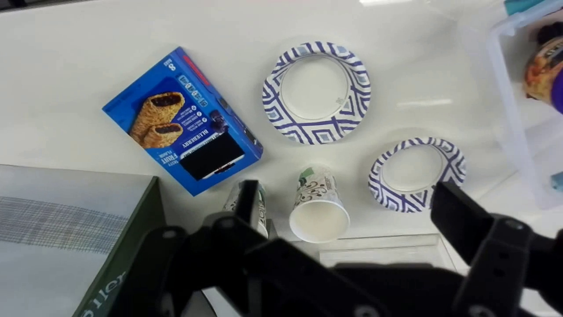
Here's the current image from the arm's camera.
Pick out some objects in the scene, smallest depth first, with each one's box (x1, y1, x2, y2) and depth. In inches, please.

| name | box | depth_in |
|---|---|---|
| clear plastic bin | [459, 0, 563, 209] | 13.2 |
| blue cereal bar box | [103, 48, 263, 196] | 18.1 |
| patterned paper plate | [263, 41, 371, 144] | 18.8 |
| patterned paper plate | [368, 137, 466, 213] | 20.7 |
| paper cup | [289, 165, 350, 243] | 21.0 |
| green cardboard box | [73, 177, 166, 317] | 21.9 |

